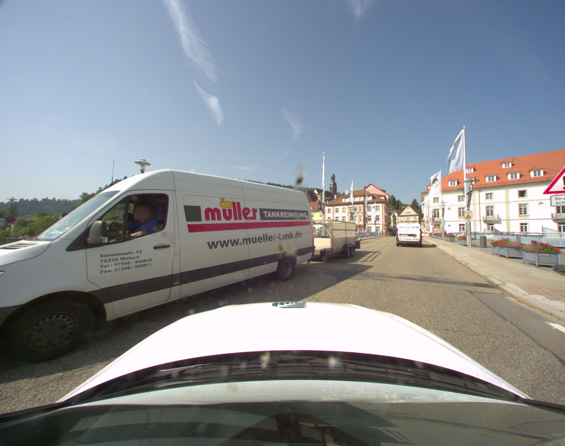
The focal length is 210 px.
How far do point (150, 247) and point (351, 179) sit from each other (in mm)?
30918

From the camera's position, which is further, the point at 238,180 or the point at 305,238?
the point at 305,238

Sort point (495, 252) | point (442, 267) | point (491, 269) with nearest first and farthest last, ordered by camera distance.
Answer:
point (491, 269), point (442, 267), point (495, 252)

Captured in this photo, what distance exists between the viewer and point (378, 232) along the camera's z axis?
54.7 m

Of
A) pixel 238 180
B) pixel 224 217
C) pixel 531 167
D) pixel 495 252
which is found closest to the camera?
pixel 224 217

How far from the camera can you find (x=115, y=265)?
9.47ft

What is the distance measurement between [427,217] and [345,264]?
48526mm

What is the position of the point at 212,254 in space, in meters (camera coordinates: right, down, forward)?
(-1.43, 0.61, 4.06)

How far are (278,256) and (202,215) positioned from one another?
234cm

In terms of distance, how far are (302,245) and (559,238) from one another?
18.3 m

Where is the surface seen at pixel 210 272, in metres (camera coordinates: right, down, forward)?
(-1.43, 0.95, 3.97)

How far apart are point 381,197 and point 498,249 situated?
59797 mm

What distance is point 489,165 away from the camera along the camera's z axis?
158 ft

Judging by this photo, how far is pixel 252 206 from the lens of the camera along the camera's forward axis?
16.4ft

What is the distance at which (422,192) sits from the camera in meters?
50.9

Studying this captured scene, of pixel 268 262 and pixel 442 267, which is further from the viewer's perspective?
pixel 442 267

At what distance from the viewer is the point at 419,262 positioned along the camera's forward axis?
851cm

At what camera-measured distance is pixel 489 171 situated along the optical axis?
1839 inches

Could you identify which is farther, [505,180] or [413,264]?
[505,180]

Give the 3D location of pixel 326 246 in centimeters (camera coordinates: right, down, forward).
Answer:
(163, 100, 868)

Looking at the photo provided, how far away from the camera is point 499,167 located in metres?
46.2

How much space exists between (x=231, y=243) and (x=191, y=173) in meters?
1.56

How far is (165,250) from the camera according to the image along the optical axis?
3.41 metres
